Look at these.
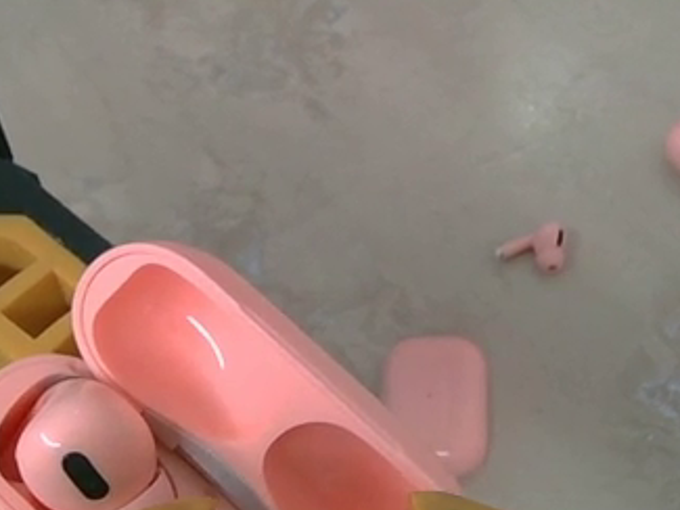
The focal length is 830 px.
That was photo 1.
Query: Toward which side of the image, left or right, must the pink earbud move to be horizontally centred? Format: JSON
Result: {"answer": "right"}
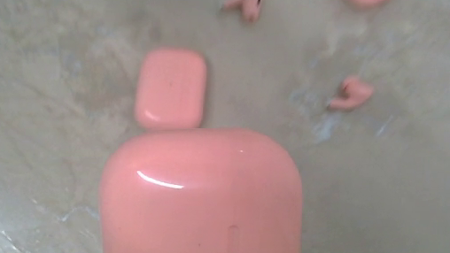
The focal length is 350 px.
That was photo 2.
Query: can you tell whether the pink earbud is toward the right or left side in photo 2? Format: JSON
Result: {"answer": "right"}
